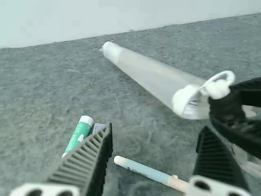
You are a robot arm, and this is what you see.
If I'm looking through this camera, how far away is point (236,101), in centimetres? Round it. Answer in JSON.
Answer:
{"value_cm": 12}
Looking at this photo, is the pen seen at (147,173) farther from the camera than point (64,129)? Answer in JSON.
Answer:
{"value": false}
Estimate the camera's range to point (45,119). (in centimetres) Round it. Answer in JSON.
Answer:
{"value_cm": 27}
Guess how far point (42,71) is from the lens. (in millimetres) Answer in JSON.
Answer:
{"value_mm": 346}
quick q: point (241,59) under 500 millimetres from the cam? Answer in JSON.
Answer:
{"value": true}
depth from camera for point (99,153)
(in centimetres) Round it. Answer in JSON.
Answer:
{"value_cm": 10}
